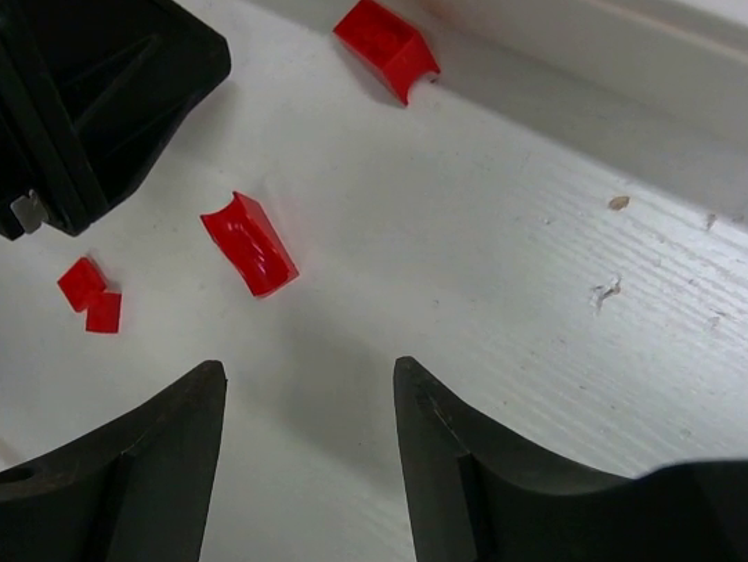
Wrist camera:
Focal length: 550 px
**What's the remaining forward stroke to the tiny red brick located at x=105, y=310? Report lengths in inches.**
roughly 2.0 inches

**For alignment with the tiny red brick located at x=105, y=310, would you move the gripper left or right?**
left

